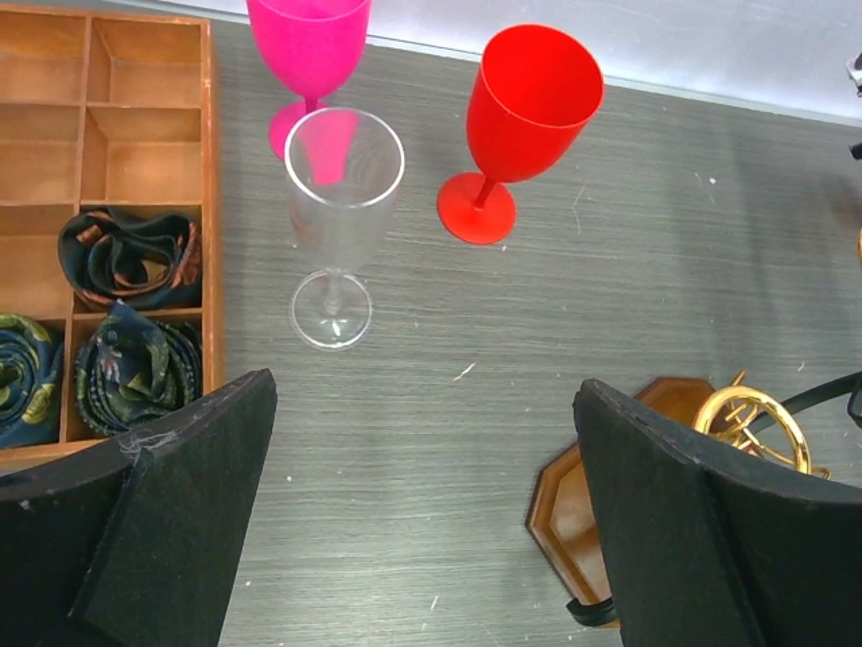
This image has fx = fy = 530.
Prompt: Am I to the right of the pink goblet, meaning I should slide left? Write 1 for yes and 0 for no.
Response: 1

Prompt: how far ahead of the gripper tips is the pink goblet along its axis
Response: 26.1 centimeters

